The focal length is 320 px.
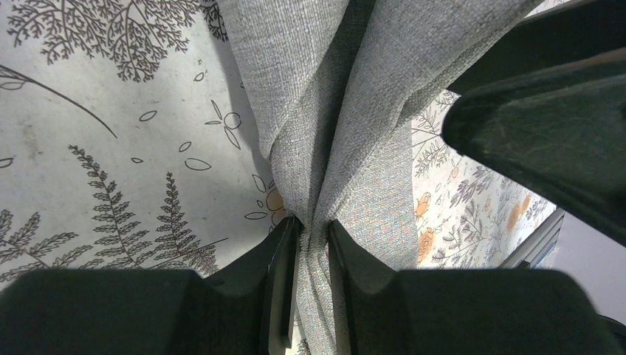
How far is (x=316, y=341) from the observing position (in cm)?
17.3

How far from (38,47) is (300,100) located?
7.5 centimetres

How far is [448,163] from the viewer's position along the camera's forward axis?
24.6cm

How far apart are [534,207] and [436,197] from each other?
31.3 cm

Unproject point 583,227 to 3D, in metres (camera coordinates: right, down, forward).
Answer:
(0.520, 0.090, 0.607)

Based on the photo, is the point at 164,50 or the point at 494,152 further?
the point at 164,50

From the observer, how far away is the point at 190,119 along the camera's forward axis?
110 millimetres

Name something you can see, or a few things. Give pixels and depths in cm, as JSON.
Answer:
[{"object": "cloth", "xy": [347, 111], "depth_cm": 11.5}]

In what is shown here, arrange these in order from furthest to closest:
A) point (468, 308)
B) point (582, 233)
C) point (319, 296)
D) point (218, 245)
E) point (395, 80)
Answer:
point (582, 233), point (319, 296), point (218, 245), point (395, 80), point (468, 308)

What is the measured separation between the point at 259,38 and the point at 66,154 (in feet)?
0.216

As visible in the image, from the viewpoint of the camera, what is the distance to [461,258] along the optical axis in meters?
0.315

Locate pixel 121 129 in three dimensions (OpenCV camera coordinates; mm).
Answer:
(-60, -16, 97)

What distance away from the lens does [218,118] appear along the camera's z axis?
11.6 cm

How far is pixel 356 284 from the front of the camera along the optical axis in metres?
0.067

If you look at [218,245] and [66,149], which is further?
[218,245]

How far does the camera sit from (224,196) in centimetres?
12.6

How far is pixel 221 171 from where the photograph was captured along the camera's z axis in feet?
0.402

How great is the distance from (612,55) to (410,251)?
0.150 metres
